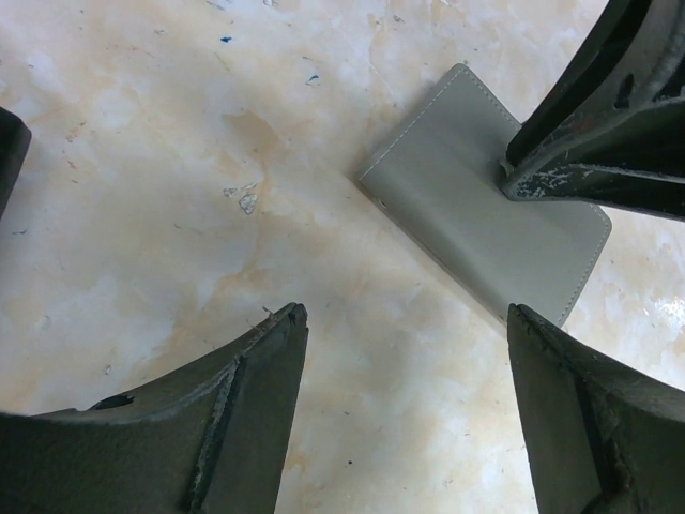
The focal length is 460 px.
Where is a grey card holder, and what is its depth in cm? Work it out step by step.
Pixel: (516, 248)
Edge pixels: (405, 118), (579, 293)
Apparent size = √((579 - 405)² + (293 - 118)²) = 247 px
True size ≈ 10.7 cm
Depth = focal length × true size / apparent size = 460 × 10.7 / 247 = 19.9 cm
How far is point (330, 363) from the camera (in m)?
0.165
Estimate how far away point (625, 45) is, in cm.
12.6
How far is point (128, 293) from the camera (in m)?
0.143
